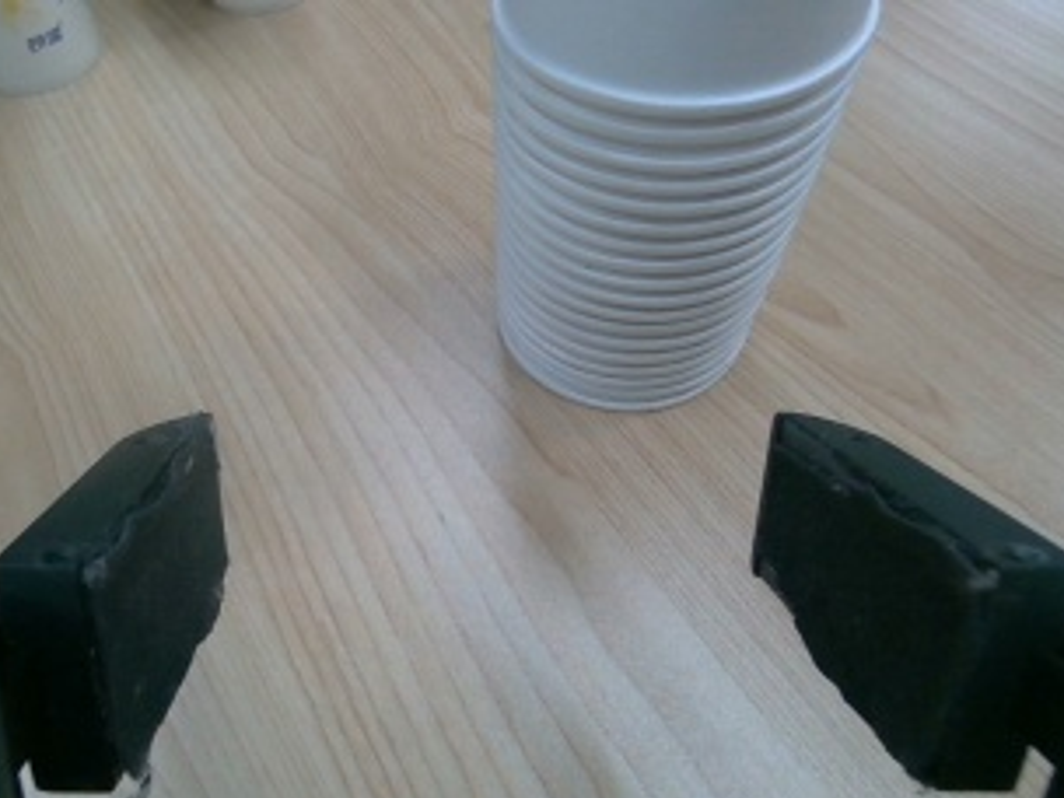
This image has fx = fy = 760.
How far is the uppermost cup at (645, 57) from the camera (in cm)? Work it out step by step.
Actual span: about 6.0 cm
Edge pixels: (516, 57), (859, 57)
Apparent span = 859 - 516 = 343 px
Distance = focal length * actual span / apparent span = 760 * 6.0 / 343 = 13.3 cm
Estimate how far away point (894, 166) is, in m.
0.250
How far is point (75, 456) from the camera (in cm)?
21.6
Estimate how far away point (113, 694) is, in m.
0.067
